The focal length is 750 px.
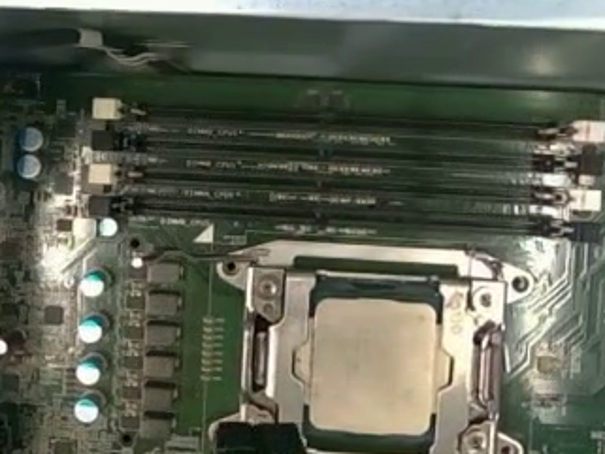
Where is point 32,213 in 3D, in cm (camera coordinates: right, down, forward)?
(-9.2, -0.4, 24.6)

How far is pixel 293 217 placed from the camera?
250 mm

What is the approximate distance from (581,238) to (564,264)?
0.021 metres

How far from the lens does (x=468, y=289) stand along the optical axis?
0.251 metres

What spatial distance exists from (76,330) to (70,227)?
0.035m

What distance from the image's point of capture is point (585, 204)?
24.0 centimetres

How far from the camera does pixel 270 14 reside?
97mm

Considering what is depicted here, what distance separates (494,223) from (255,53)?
96mm

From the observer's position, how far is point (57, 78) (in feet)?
0.796

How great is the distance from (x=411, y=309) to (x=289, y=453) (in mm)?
110

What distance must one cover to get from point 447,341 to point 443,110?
75 mm

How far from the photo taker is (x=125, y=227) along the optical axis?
0.814 feet

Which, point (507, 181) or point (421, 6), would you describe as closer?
point (421, 6)

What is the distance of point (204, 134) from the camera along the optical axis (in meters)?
0.245

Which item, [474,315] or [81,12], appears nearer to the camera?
[81,12]

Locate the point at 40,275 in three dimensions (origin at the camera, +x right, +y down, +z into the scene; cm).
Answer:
(-8.9, 1.7, 24.8)

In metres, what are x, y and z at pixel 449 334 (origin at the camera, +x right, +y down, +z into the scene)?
(0.047, 0.034, 0.251)

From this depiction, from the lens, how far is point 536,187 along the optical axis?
0.826 feet

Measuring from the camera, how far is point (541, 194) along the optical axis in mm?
251

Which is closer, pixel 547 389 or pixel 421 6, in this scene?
pixel 421 6

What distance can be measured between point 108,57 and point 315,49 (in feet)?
0.211
